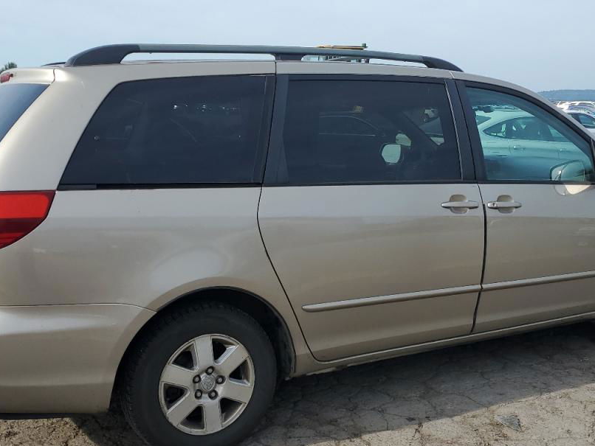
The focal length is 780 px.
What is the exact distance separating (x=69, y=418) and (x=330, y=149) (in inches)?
73.4

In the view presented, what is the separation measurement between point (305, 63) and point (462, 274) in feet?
4.35

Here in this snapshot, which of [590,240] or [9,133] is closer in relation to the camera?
[9,133]

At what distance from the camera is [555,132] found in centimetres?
458

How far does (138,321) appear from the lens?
3.18m

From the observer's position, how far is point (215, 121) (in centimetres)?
350

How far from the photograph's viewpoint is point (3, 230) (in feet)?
9.85

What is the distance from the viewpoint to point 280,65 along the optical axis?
373cm

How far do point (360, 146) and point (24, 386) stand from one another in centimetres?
187

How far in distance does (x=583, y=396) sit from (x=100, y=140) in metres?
2.79

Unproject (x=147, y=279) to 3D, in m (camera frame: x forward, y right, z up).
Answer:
(3.18, -0.61, -0.23)

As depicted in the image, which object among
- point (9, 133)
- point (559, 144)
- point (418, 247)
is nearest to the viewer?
point (9, 133)

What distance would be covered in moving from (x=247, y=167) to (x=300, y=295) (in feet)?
2.04

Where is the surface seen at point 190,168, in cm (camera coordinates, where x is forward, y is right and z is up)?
(339, -46, 23)

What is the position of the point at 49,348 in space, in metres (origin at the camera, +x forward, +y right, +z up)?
(3.08, -0.98, -0.50)

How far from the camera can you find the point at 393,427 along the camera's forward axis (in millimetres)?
3758

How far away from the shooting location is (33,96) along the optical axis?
330 centimetres

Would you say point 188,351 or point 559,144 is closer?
point 188,351

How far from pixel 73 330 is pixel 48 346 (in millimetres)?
112

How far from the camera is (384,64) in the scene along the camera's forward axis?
13.4 ft

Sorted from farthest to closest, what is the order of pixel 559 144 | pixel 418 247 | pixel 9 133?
pixel 559 144 → pixel 418 247 → pixel 9 133

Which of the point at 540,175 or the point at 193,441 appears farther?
the point at 540,175

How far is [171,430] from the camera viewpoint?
130 inches
